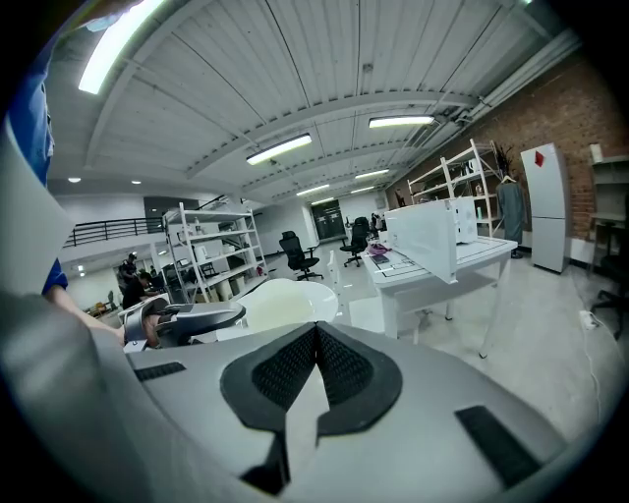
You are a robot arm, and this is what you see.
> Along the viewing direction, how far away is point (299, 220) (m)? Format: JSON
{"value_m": 4.78}
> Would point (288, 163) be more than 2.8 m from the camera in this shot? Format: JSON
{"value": true}
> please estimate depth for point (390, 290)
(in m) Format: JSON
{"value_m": 0.53}
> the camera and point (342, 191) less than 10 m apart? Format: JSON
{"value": true}
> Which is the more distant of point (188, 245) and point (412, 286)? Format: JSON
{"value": "point (188, 245)"}
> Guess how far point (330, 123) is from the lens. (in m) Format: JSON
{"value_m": 2.19}
